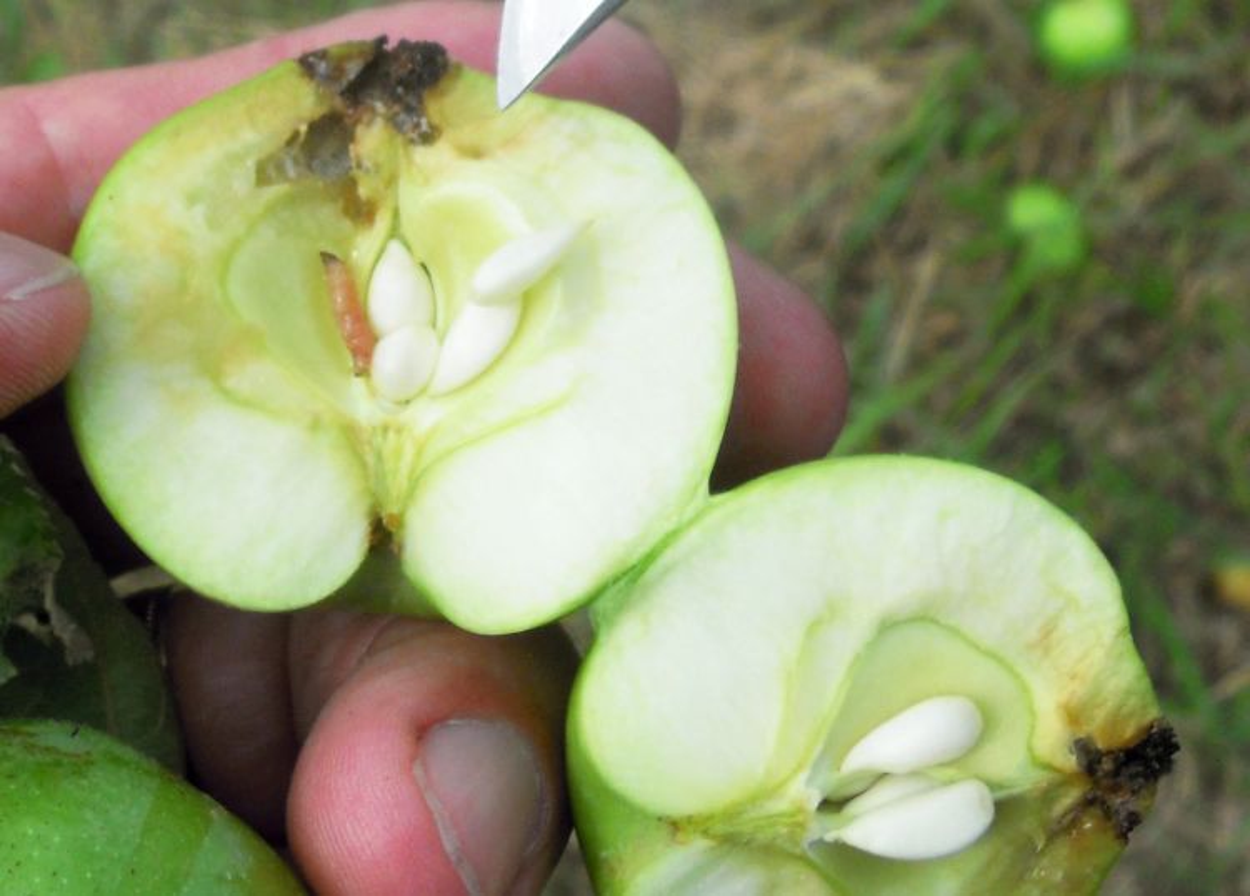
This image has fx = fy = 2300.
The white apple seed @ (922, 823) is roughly 0.4 centimeters across.
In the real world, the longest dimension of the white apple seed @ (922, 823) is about 1.1 centimeters.
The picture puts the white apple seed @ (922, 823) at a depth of 14.9 centimeters.
